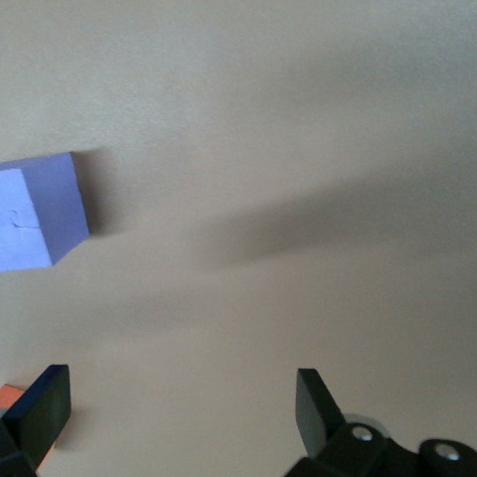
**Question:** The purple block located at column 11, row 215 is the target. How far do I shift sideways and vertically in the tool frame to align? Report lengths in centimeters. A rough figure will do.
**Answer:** Left by 11 centimeters, up by 7 centimeters

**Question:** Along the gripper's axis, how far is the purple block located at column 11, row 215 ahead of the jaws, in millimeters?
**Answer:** About 68 millimeters

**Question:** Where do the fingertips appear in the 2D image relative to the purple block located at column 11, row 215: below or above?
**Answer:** Below

